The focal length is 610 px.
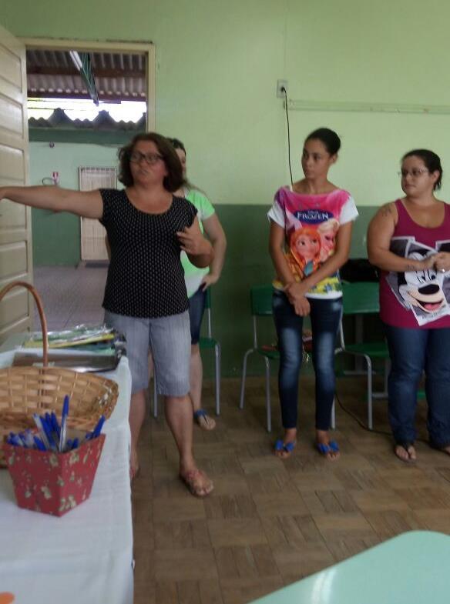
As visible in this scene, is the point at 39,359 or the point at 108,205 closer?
the point at 39,359

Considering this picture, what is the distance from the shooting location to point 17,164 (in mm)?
3686

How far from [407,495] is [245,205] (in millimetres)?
2180

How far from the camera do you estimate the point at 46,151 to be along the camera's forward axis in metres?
12.0

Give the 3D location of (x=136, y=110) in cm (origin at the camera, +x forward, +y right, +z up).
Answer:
(1005, -146, 318)

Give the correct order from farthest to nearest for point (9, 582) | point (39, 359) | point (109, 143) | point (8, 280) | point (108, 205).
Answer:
1. point (109, 143)
2. point (8, 280)
3. point (108, 205)
4. point (39, 359)
5. point (9, 582)

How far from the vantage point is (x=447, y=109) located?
4133mm

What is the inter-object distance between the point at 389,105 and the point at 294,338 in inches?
82.7

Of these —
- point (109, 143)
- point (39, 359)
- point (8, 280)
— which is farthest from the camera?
point (109, 143)

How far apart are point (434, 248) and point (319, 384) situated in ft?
2.72

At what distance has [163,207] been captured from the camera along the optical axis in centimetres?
209

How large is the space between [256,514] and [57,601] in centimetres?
172

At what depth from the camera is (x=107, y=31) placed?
375 cm

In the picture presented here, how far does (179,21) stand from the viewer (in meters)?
3.80

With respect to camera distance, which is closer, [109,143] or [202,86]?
[202,86]

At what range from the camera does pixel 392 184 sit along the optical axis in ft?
13.8

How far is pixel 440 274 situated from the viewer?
110 inches

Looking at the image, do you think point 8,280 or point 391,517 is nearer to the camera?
point 391,517

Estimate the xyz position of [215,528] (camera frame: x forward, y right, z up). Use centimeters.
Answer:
(225, -4, -84)

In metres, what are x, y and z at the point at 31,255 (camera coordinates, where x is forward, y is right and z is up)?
(3.96, -1.27, 0.30)

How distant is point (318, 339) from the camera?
9.27ft

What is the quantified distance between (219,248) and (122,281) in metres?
1.10

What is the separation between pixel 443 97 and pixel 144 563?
356cm
